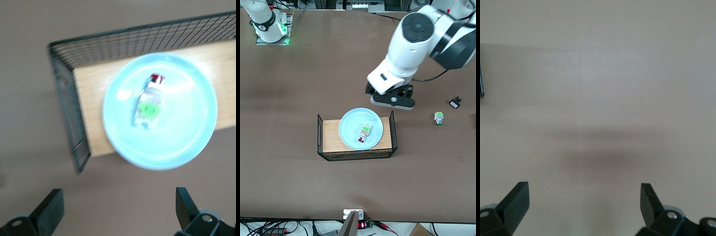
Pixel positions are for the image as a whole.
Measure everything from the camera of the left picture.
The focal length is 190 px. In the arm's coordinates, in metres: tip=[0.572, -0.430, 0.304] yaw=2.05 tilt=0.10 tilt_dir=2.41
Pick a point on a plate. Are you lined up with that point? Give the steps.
Plate: pixel (185, 125)
Spot straight below the gripper: (116, 138)
Error right in the picture ≈ 0.113 m
Error up in the picture ≈ 0.044 m
Picture right, in the arm's axes = (cos(yaw), sin(yaw)) = (cos(2.05), sin(2.05)) = (-0.461, 0.887)
Picture up, in the arm's axes = (-sin(yaw), cos(yaw)) = (-0.887, -0.461)
Move = error right * picture right + error up * picture up = 0.113 * (-0.461, 0.887) + 0.044 * (-0.887, -0.461) = (-0.091, 0.080) m
New position = tip + move = (0.572, -0.430) + (-0.091, 0.080) = (0.481, -0.350) m
Distance to move = sqrt((-0.091)^2 + 0.080^2) = 0.121 m
Lined up (within 0.02 m)? 0.121 >= 0.02, so no
